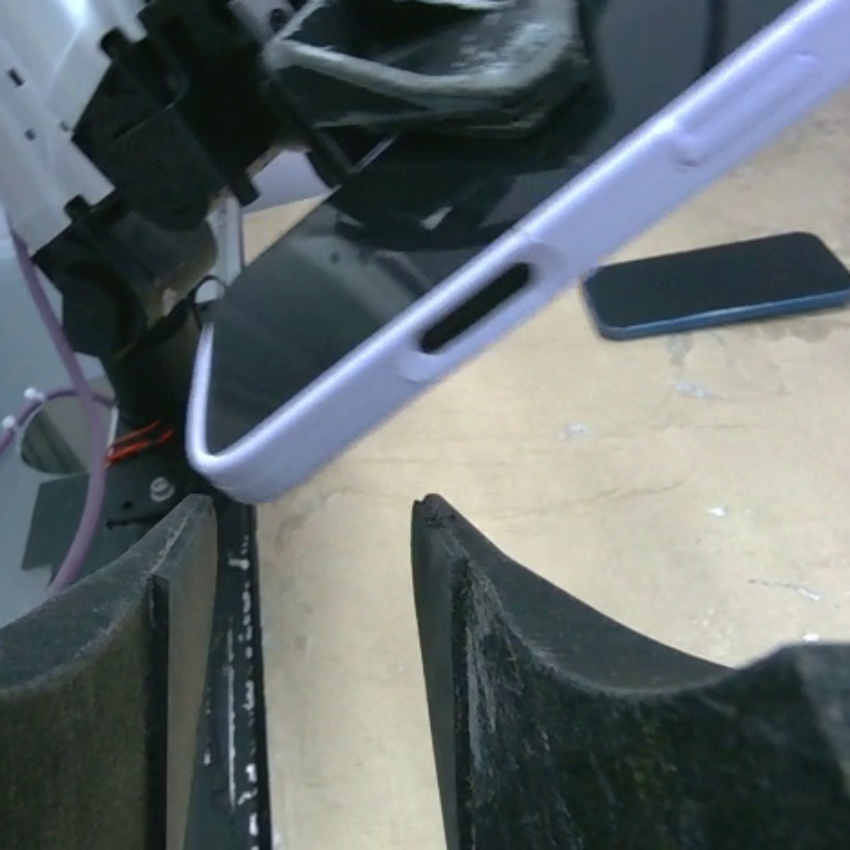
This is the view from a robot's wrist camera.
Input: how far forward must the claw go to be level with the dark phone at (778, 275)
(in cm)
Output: 28.2
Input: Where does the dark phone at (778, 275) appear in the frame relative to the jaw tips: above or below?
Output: above
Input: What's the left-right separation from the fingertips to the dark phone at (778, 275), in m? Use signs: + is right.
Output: 0.275
